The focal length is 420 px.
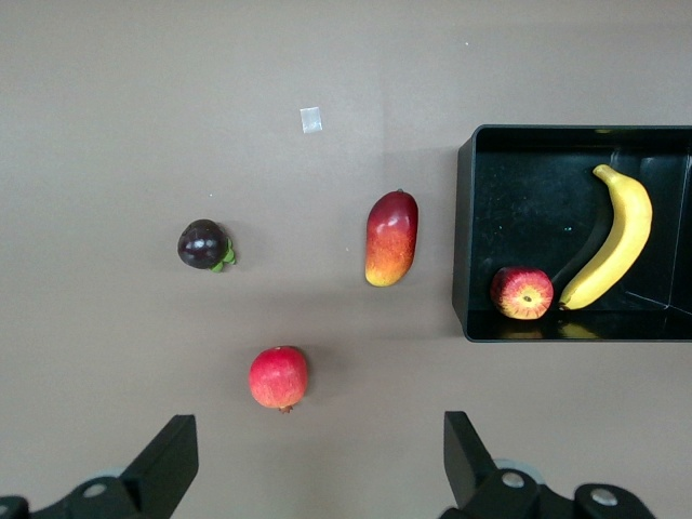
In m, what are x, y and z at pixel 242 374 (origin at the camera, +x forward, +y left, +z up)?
(0.587, 0.150, -0.155)

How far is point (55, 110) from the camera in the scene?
530 millimetres

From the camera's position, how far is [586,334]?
48.4 centimetres

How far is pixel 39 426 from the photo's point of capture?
60.2 cm

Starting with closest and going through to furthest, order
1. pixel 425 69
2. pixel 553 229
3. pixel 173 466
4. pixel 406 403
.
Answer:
pixel 173 466 → pixel 425 69 → pixel 553 229 → pixel 406 403

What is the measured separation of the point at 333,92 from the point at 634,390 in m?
0.585

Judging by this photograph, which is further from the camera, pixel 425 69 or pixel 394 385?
pixel 394 385

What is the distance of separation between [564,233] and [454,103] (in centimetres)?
22.6

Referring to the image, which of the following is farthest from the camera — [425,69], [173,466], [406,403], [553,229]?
[406,403]

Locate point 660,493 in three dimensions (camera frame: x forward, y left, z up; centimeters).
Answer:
(61.6, -45.9, -33.9)

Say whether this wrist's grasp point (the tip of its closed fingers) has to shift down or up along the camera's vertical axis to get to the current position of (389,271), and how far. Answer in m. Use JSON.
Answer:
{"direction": "up", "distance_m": 0.053}

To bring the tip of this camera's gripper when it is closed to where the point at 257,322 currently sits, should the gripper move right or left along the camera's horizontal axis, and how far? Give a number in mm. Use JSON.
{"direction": "left", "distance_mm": 115}

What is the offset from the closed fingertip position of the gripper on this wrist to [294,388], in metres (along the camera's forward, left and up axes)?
(0.365, 0.059, -0.095)

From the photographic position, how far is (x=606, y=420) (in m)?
0.598

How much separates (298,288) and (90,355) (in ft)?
1.022

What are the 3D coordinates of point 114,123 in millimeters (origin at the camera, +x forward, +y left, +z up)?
(532, 301, 180)

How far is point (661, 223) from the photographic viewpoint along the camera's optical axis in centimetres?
55.4

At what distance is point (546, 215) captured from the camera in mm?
553

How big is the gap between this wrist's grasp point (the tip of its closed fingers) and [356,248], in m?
0.403

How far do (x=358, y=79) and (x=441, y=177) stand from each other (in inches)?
6.41

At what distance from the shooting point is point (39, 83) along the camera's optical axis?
1.721 feet

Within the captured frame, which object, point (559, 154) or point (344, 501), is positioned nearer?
point (559, 154)

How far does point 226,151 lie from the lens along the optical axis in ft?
1.764

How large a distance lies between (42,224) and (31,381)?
227 millimetres

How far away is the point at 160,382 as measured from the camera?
0.590m

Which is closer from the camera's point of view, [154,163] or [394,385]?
[154,163]

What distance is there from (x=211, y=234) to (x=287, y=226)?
9.8 cm
